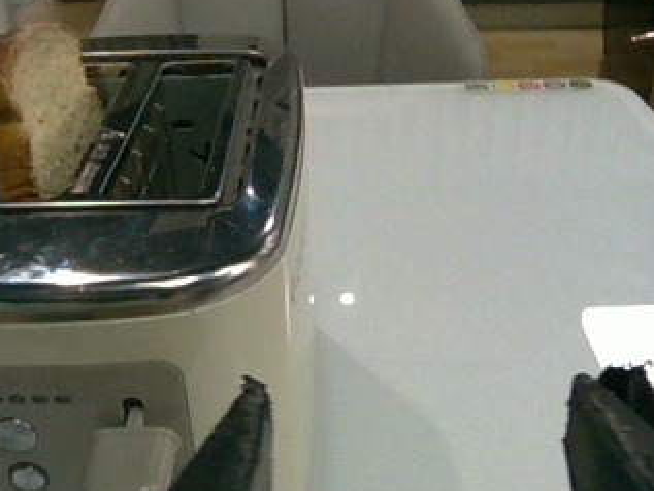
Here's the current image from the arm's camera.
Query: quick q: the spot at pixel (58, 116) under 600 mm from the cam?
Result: Yes
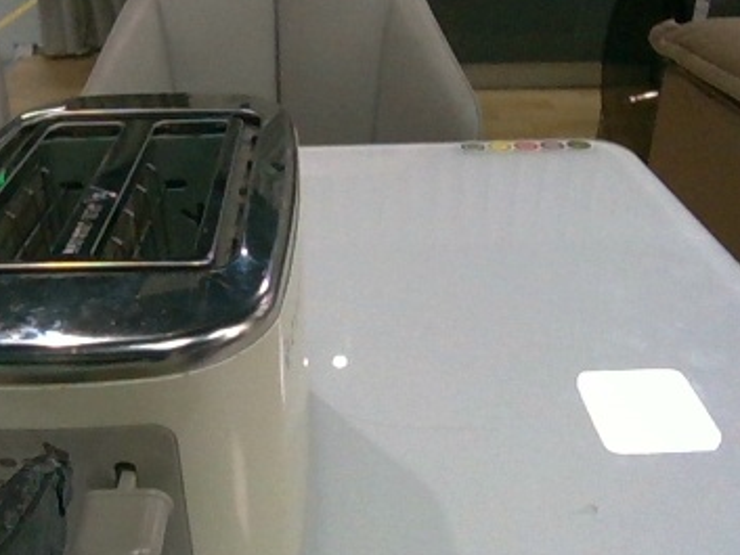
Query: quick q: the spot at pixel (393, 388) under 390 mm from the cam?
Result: No
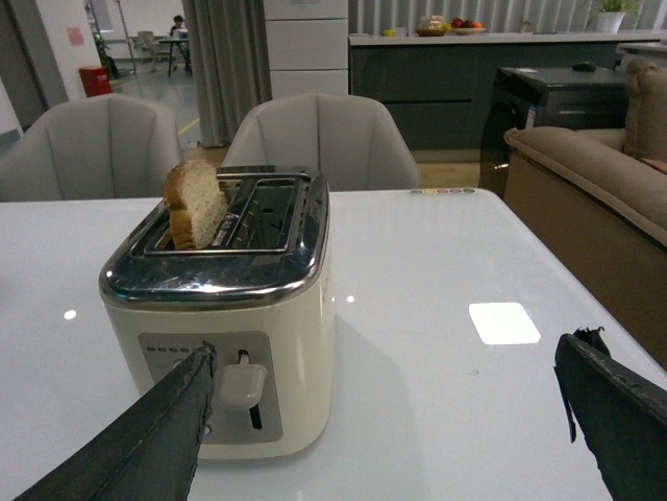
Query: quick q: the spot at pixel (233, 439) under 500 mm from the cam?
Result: Yes
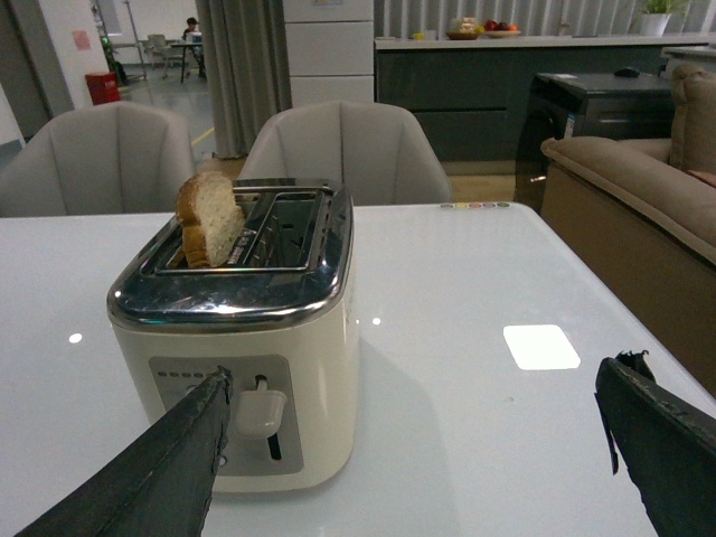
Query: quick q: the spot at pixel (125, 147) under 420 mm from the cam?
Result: No
